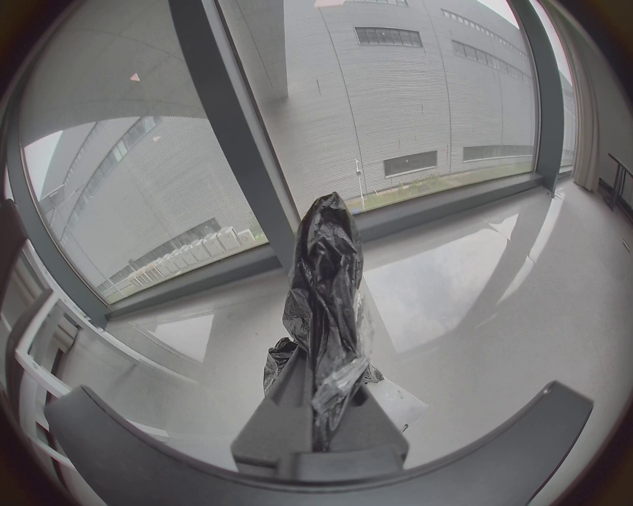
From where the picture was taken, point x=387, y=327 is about 33.4 cm away.
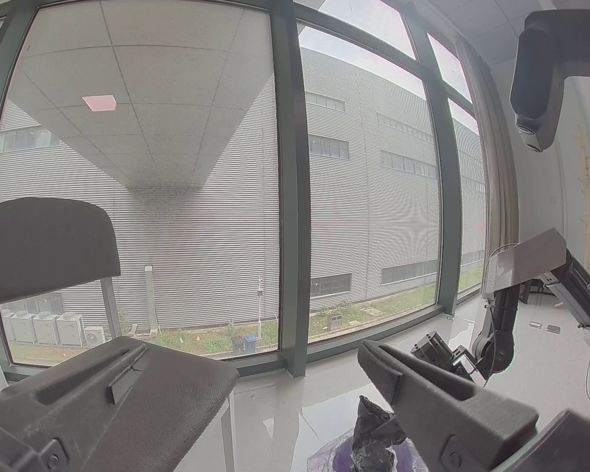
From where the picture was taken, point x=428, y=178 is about 156.5 cm away.
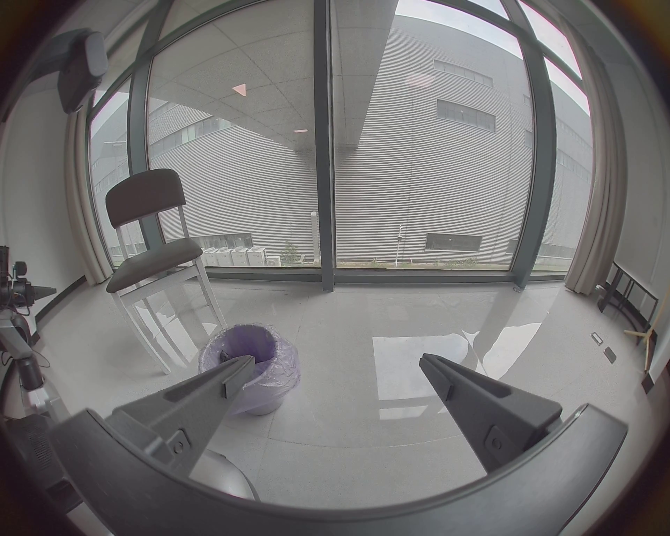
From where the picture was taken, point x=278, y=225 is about 107.1 cm away.
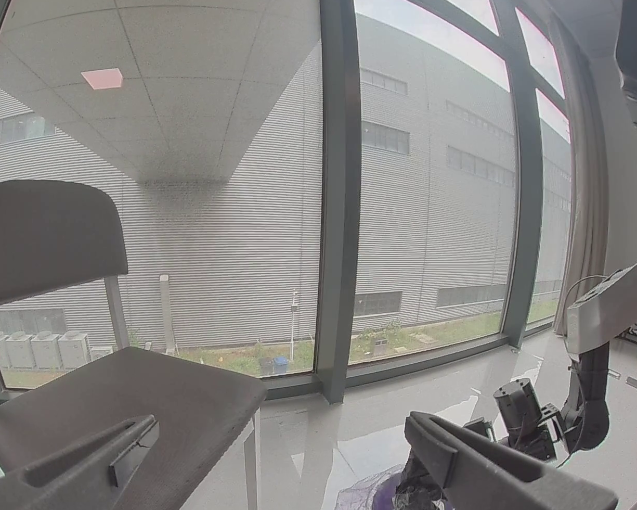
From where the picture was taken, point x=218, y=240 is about 89.8 cm away.
